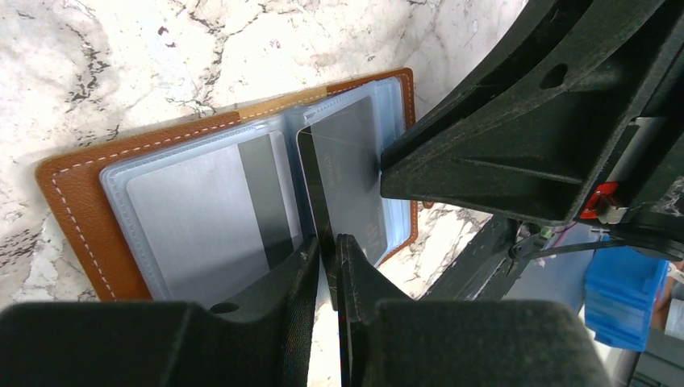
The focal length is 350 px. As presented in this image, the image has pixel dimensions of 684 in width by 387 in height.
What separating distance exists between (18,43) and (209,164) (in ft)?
0.169

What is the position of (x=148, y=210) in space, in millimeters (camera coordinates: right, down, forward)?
(-58, 4, 102)

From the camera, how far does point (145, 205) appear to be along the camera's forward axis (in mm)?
101

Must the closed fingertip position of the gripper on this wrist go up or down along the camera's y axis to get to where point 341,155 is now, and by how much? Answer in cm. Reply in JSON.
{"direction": "up", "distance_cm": 3.6}

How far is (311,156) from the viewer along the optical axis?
133 millimetres

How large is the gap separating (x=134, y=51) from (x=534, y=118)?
0.444 ft

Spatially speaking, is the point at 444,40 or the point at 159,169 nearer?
the point at 159,169

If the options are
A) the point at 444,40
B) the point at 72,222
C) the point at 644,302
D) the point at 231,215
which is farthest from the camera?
the point at 644,302

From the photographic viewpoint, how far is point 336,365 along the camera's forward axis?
0.675ft

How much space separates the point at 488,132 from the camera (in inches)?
5.36

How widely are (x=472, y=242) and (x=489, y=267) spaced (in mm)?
56

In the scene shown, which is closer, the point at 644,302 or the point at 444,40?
the point at 444,40

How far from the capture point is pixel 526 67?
0.140 m

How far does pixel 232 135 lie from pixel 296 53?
0.045m

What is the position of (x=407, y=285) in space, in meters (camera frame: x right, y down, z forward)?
(0.043, 0.060, 0.240)

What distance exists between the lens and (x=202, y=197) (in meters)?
0.112

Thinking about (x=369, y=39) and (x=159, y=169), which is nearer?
(x=159, y=169)

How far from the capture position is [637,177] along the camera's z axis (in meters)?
0.129

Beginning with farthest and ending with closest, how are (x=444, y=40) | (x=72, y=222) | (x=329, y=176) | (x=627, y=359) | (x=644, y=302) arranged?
(x=627, y=359), (x=644, y=302), (x=444, y=40), (x=329, y=176), (x=72, y=222)

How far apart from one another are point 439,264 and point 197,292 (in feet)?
0.630

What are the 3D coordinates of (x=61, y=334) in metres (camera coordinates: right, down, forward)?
(-0.026, 0.012, 0.031)

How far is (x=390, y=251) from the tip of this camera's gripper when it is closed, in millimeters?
60

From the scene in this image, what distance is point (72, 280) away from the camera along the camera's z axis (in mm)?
102

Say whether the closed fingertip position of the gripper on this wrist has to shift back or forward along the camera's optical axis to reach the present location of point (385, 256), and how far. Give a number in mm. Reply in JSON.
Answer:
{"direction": "forward", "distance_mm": 56}

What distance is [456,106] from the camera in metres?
0.150

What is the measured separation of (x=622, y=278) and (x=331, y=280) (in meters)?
0.784

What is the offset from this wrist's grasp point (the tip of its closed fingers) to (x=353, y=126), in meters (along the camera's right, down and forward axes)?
(0.011, -0.049, 0.002)
